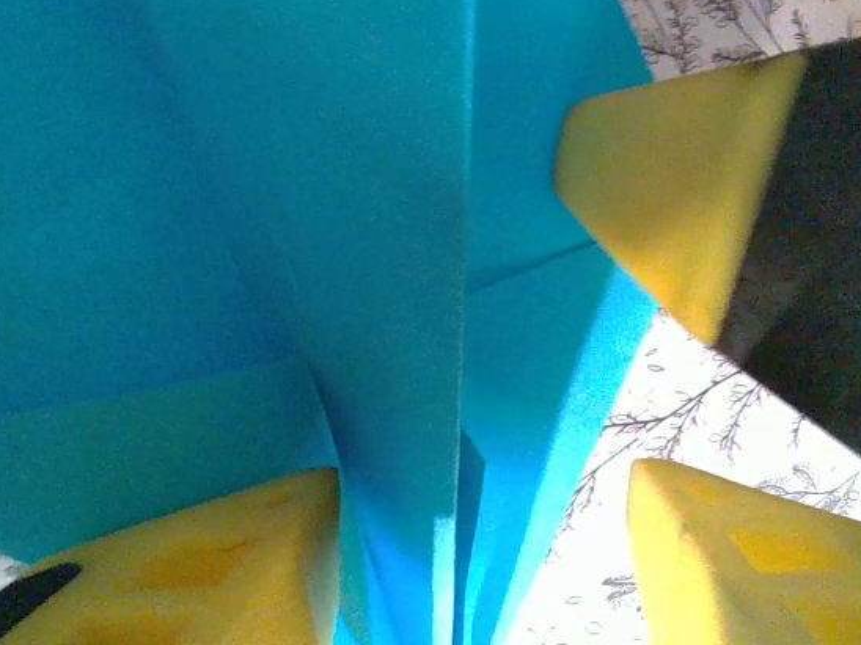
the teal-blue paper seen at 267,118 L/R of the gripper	left
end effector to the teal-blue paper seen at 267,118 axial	0.9 centimetres
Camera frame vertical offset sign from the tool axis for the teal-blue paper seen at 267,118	up
